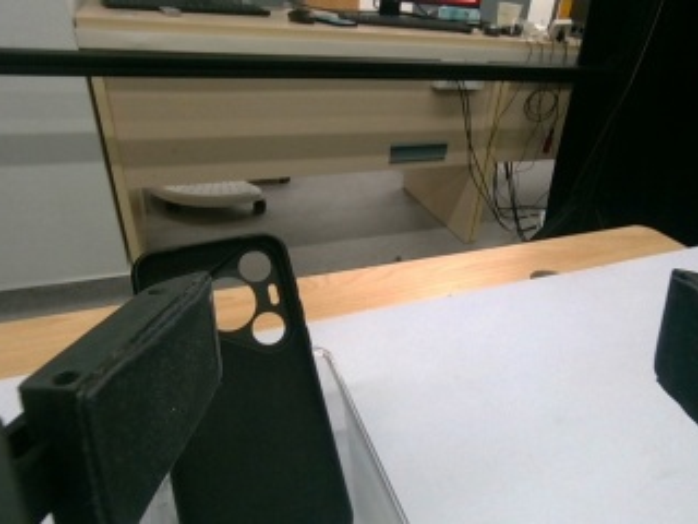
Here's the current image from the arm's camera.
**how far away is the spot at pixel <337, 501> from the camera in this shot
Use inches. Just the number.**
10

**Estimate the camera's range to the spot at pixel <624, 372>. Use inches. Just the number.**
14

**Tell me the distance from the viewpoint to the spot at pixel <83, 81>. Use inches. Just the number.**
45

